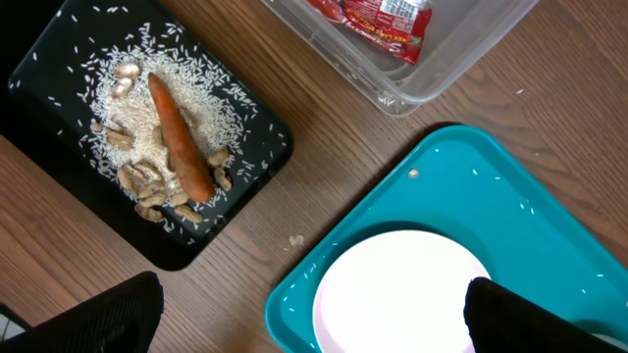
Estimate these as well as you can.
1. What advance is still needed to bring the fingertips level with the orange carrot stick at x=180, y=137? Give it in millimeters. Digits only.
213
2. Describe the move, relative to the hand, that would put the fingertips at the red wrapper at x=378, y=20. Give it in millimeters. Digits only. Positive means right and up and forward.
54, 74, 233
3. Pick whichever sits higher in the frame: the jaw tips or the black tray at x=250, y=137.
the black tray at x=250, y=137
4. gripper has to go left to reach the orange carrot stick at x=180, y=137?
yes
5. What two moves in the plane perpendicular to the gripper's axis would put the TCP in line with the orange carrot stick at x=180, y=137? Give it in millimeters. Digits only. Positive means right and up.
-126, -25
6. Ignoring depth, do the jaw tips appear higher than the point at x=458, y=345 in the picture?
yes
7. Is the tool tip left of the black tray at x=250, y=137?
no
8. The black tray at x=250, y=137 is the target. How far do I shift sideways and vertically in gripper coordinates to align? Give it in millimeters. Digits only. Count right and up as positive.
-63, -31
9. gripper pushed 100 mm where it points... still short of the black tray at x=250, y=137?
yes
